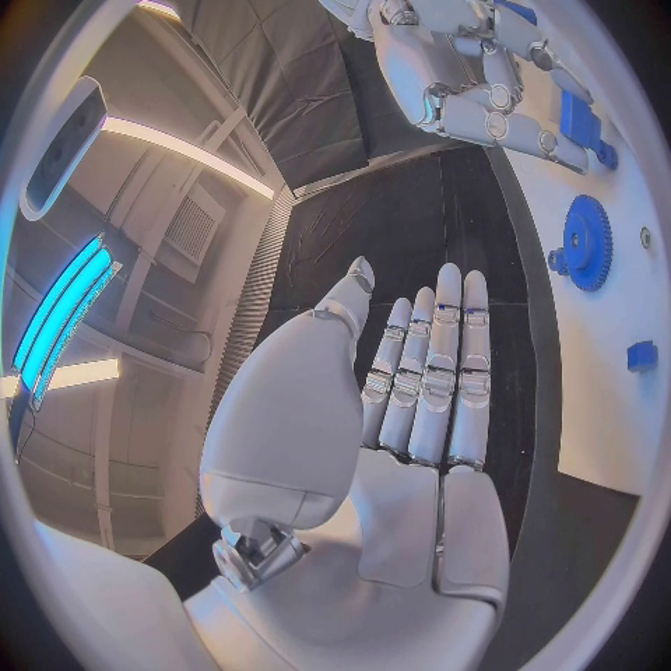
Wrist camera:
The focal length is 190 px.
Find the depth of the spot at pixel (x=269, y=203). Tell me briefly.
6.1 ft from the camera.

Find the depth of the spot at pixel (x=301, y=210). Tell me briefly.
4.3 ft from the camera.

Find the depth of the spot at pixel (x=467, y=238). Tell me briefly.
2.1 ft from the camera.

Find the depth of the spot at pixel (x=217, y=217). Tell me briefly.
5.3 ft from the camera.

